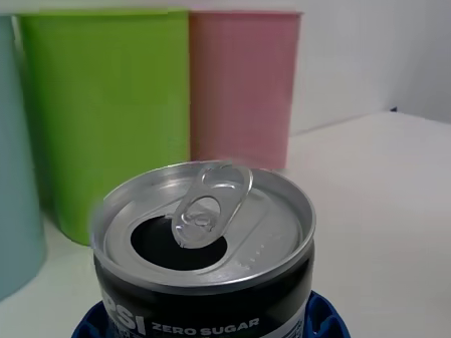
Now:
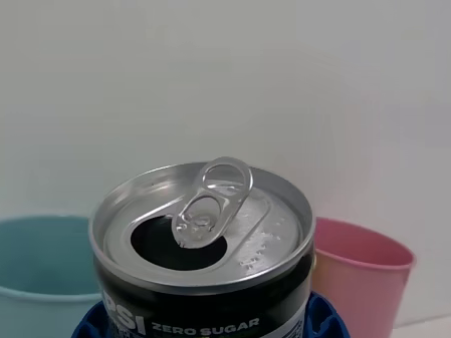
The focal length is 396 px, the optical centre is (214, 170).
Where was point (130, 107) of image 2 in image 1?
out of view
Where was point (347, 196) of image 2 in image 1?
out of view
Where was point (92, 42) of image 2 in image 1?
out of view
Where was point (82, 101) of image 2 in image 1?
out of view
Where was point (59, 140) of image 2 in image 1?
out of view
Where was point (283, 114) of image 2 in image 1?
out of view
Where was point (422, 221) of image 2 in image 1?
[323, 11]
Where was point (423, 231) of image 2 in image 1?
[326, 22]
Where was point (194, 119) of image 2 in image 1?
out of view
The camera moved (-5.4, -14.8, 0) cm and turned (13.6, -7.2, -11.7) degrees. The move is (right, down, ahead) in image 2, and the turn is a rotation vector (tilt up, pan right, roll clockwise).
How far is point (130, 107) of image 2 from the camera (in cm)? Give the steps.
In image 1: out of view, so can't triangulate
Depth by eye: about 41.1 cm
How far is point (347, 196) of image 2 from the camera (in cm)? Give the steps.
In image 1: out of view, so can't triangulate
Depth by eye: about 58.3 cm
